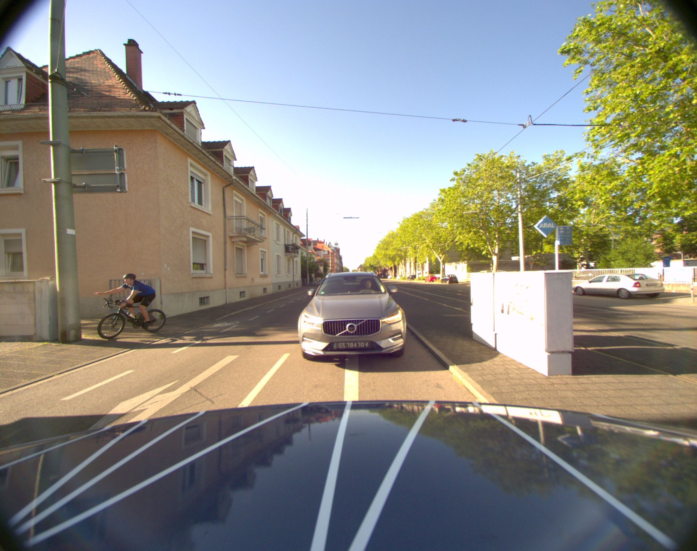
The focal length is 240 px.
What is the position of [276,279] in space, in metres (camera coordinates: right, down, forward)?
(-7.04, 0.17, 23.45)

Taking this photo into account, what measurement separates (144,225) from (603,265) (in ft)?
122

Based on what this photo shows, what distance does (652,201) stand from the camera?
520 inches

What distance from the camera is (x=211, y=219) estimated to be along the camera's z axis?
41.7 feet

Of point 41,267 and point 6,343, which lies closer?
point 6,343

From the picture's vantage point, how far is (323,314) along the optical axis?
435 centimetres

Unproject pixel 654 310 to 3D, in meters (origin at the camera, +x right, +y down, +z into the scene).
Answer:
(11.78, 1.26, 9.47)

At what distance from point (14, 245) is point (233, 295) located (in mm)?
8310

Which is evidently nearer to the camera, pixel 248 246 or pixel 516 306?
pixel 516 306

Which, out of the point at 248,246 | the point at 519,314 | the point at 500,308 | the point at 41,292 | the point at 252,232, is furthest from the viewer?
the point at 248,246

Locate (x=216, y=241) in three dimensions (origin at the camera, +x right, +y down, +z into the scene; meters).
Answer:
(-7.17, -1.99, 13.18)

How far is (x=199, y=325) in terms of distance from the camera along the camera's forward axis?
909 centimetres

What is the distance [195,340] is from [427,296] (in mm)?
13621

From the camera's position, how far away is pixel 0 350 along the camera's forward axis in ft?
18.6

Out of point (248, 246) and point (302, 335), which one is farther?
point (248, 246)

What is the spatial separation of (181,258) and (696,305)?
23.0 m

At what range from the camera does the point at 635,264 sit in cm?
2119

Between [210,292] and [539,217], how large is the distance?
34.4m

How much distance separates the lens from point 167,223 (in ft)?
31.9

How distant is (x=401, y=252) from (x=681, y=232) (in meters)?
51.0

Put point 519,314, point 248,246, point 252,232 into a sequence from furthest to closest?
point 248,246, point 252,232, point 519,314

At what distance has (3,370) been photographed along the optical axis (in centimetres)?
460

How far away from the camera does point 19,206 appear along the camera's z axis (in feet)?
30.2
